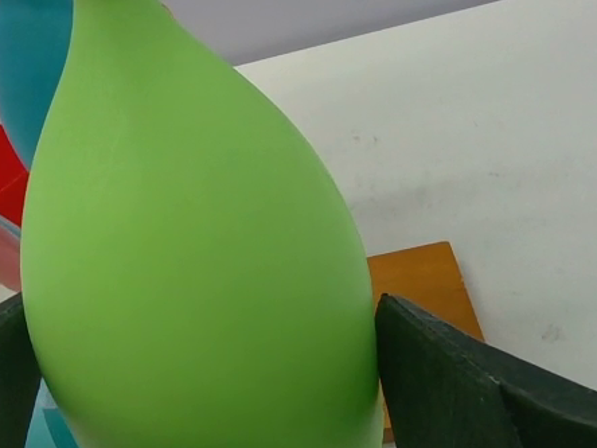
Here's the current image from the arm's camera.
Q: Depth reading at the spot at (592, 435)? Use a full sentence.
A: The estimated depth of the spot at (592, 435) from the camera is 0.069 m.
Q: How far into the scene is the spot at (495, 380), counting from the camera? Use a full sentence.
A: Along the camera's viewing axis, the spot at (495, 380) is 0.093 m out.
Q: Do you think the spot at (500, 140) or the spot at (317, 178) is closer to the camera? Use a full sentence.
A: Looking at the spot at (500, 140) and the spot at (317, 178), what sits nearer the lens is the spot at (317, 178).
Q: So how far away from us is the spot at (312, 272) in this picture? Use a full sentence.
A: The spot at (312, 272) sits 0.106 m from the camera.
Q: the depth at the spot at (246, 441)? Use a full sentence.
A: The spot at (246, 441) is at a depth of 0.105 m.
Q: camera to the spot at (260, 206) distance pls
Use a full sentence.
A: The spot at (260, 206) has a depth from the camera of 0.099 m.
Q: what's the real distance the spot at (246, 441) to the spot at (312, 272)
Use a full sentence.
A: The spot at (246, 441) and the spot at (312, 272) are 0.033 m apart.
